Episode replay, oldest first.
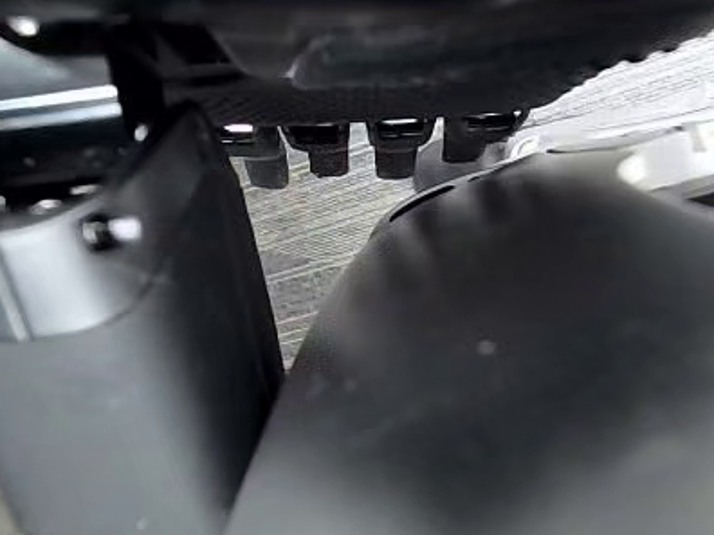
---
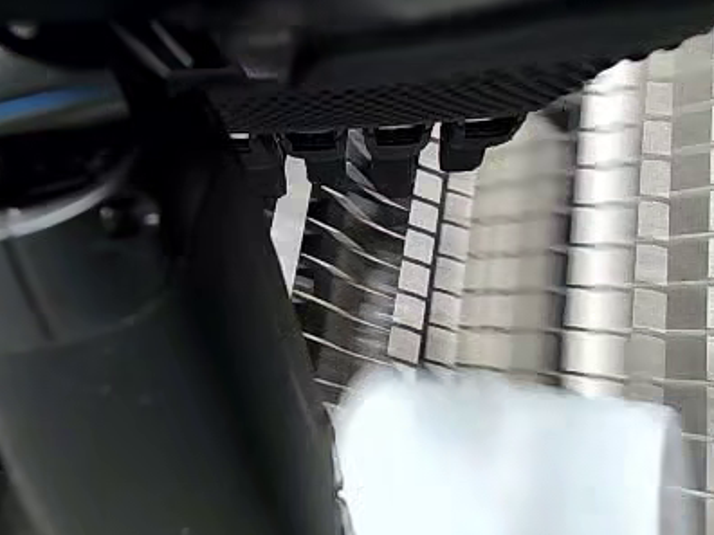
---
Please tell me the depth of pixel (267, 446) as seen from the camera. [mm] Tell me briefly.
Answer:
From the viewpoint of this photo, pixel (267, 446) is 67 millimetres away.
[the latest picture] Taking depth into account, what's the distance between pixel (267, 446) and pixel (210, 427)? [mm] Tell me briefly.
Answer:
The distance separating pixel (267, 446) and pixel (210, 427) is roughly 10 millimetres.
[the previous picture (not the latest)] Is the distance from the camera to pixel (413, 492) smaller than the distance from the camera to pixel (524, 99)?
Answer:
Yes.
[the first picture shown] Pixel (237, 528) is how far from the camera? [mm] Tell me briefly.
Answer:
The z-distance from the camera to pixel (237, 528) is 62 millimetres.
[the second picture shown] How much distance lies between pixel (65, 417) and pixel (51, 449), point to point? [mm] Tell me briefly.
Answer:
A string stretched from pixel (65, 417) to pixel (51, 449) would measure 5 millimetres.
